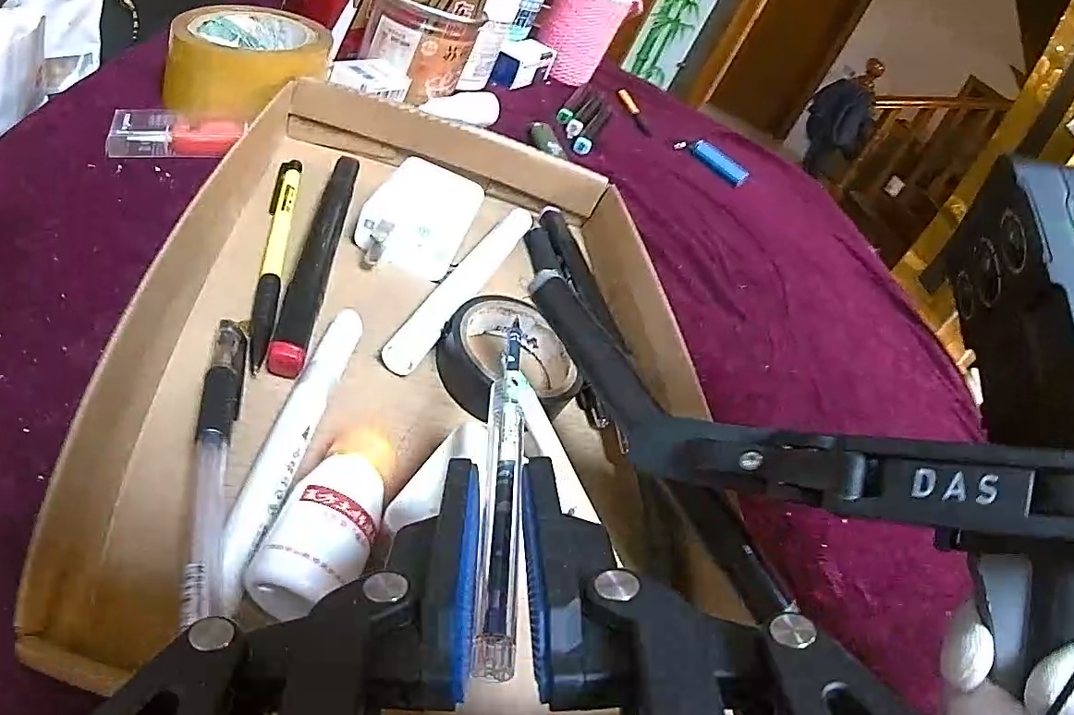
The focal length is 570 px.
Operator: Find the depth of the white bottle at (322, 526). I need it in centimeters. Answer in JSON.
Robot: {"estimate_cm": 13.7}
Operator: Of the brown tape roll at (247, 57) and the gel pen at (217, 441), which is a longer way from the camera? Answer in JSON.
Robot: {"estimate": "brown tape roll"}
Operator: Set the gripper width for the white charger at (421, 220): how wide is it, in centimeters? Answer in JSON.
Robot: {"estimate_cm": 4.8}
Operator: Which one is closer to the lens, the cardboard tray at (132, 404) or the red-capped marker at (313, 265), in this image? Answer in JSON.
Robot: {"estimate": "cardboard tray"}
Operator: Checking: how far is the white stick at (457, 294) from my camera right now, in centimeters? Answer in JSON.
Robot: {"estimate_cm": 24.3}
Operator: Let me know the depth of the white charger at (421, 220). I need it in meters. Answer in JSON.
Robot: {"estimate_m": 0.250}
